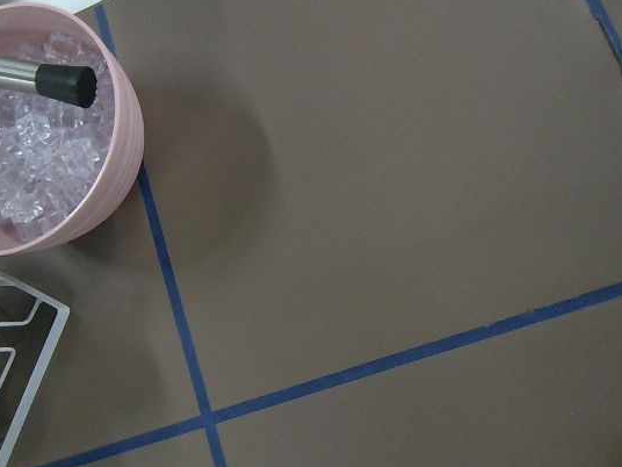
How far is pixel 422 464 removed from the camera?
1.313 ft

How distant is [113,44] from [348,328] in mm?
341

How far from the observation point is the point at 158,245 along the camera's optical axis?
1.550 ft

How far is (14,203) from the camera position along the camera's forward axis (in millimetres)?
441

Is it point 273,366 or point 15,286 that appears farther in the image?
point 15,286

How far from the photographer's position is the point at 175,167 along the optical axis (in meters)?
0.478

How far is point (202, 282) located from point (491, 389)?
0.244m

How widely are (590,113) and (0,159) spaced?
46.7 cm

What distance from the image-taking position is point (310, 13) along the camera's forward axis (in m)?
0.465

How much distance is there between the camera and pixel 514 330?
0.396 m

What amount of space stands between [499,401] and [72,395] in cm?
35.3

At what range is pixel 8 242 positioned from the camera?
44.6 centimetres

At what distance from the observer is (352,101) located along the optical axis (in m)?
0.447

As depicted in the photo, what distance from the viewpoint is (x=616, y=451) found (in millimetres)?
370

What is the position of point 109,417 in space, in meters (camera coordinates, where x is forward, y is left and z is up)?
(0.464, 0.169, -0.155)

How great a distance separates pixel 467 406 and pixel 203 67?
357 mm

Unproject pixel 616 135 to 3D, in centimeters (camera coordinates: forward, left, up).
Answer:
(39.4, -22.9, 7.3)

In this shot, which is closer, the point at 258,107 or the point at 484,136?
the point at 484,136

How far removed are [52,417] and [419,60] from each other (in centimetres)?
43.4

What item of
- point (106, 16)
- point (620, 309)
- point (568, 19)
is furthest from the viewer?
point (106, 16)

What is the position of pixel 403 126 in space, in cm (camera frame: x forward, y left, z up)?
(43.4, -7.5, 8.7)

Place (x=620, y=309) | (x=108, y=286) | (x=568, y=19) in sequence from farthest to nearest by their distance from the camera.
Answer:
(x=108, y=286) → (x=568, y=19) → (x=620, y=309)

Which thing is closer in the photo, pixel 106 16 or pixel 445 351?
pixel 445 351
